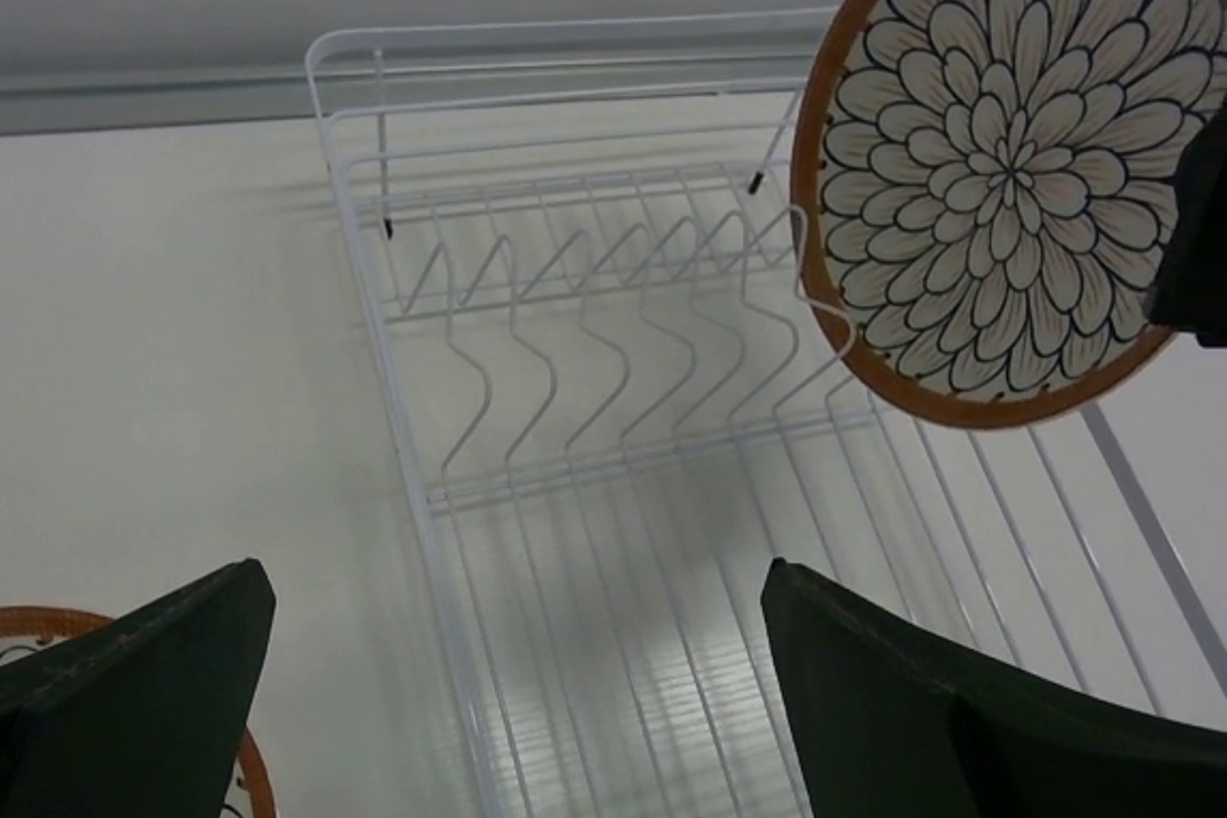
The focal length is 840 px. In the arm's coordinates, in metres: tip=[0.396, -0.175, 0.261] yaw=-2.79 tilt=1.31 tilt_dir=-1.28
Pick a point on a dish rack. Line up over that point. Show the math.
Dish rack: at (585, 328)
Spot straight below the gripper: (425, 751)
Offset right in the image ~ 0.076 m
Offset up in the image ~ 0.221 m
Image right, in the arm's axes = (cos(yaw), sin(yaw)) = (cos(-2.79), sin(-2.79)) = (-0.939, -0.344)
Image up, in the arm's axes = (-sin(yaw), cos(yaw)) = (0.344, -0.939)
Move = offset right * image right + offset up * image up = 0.076 * (-0.939, -0.344) + 0.221 * (0.344, -0.939) = (0.005, -0.234) m
Target = tip + move = (0.396, -0.175) + (0.005, -0.234) = (0.401, -0.409) m
Distance to move = sqrt(0.005**2 + (-0.234)**2) = 0.234 m
Lined up before moving (within 0.02 m)? 0.234 >= 0.02, so no
